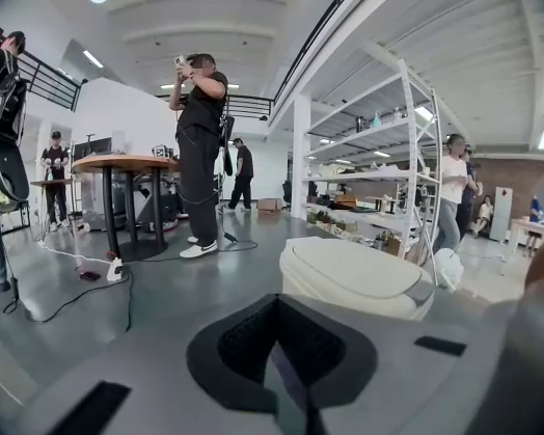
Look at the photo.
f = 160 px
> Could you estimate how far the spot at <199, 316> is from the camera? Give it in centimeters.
58.8 cm
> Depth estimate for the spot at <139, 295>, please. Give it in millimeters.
630 mm
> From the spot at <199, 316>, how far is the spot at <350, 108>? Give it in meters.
2.328 m
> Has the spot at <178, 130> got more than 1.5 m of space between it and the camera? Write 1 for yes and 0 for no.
0
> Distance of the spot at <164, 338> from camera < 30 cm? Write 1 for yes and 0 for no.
0
